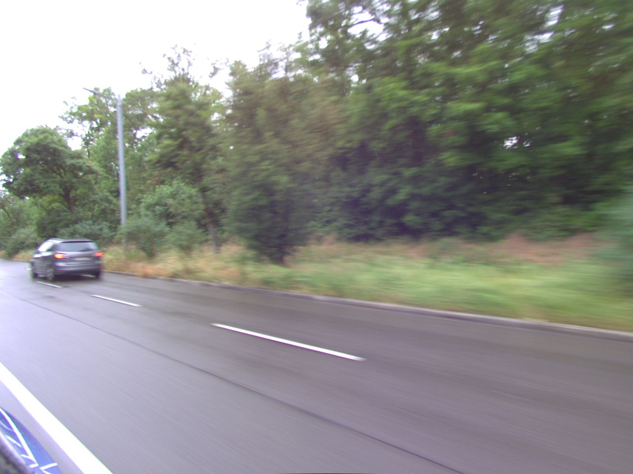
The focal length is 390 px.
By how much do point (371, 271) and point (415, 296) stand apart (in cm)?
211

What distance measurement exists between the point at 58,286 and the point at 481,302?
13537mm

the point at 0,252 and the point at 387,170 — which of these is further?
the point at 0,252

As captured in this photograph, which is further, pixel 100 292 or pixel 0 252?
pixel 0 252

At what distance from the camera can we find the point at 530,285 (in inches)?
280

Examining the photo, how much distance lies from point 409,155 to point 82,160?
21572mm

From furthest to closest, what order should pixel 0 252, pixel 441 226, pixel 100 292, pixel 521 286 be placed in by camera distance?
pixel 0 252 > pixel 441 226 > pixel 100 292 > pixel 521 286

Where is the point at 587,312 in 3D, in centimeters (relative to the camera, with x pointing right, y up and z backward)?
(423, -115, -601)

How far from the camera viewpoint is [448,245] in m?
14.1

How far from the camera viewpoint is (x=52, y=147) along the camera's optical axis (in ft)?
76.0

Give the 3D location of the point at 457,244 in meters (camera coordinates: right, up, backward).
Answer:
(5.21, -0.28, -14.34)

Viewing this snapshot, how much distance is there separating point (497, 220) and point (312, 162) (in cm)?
781

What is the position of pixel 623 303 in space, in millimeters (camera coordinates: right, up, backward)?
(4808, -1015, -6009)

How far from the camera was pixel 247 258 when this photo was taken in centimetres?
1307

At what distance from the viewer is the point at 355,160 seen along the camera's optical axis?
75.1 feet

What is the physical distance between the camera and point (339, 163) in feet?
63.6

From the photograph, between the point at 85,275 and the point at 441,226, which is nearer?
the point at 85,275

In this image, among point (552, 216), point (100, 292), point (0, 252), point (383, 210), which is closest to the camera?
point (100, 292)

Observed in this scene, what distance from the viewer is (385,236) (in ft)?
57.8

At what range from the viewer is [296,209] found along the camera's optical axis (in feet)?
38.8

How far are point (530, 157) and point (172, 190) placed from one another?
82.9 ft

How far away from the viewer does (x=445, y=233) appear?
54.9 ft

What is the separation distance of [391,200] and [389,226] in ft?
5.44
